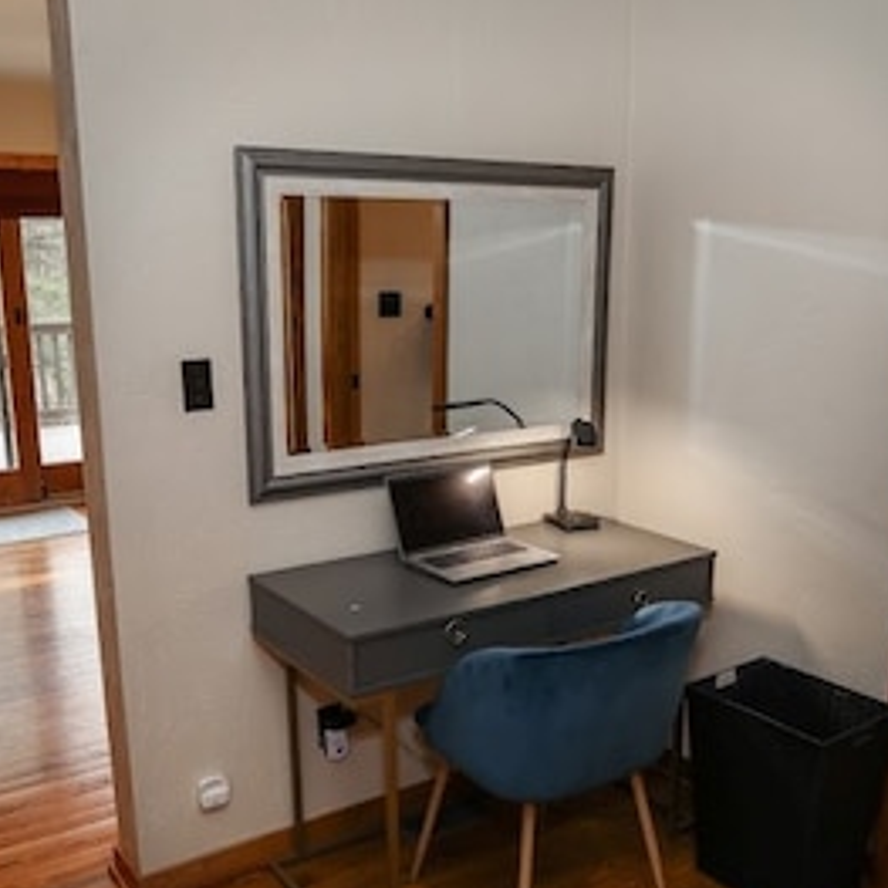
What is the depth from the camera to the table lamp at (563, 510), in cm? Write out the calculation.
Edges: (573, 420), (580, 532)
True size across the view ≈ 30.7 cm
Apparent size = √((580 − 573)² + (532 − 420)²) = 112 px
Focal length ≈ 1050 px
Depth = focal length × true size ÷ apparent size = 1050 × 30.7 ÷ 112 = 287.8 cm
